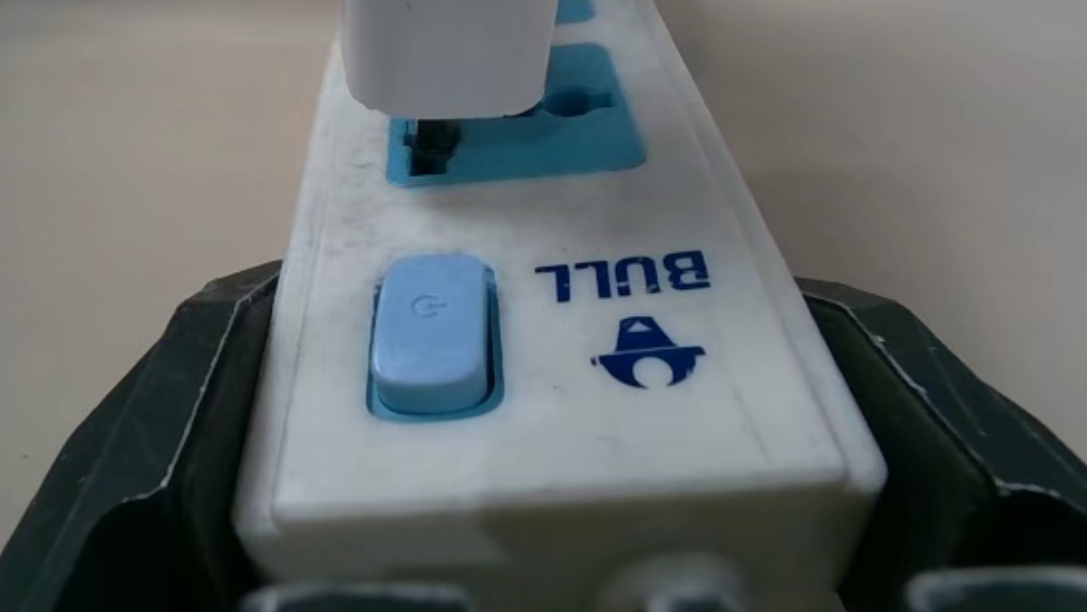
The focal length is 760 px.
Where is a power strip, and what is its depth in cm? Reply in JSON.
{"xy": [675, 417], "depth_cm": 6.5}
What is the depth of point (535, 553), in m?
0.064
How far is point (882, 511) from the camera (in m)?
0.065
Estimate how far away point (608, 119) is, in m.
0.099
